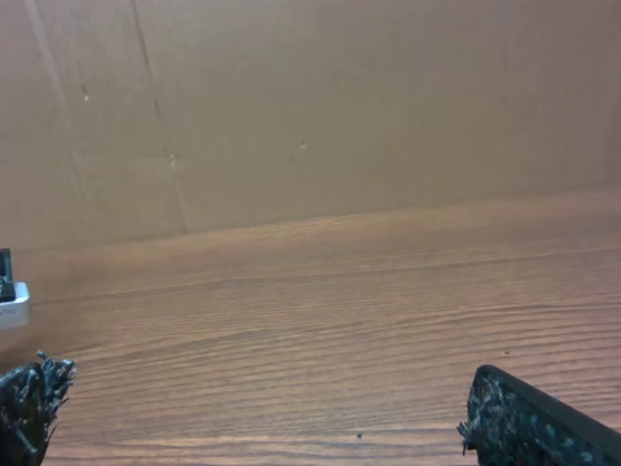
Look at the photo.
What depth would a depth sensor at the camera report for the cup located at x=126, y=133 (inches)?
I don't see the cup anywhere in the frame.
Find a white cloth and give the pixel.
I can't see the white cloth here.
Can you see a brown cardboard wall? True or false?
true
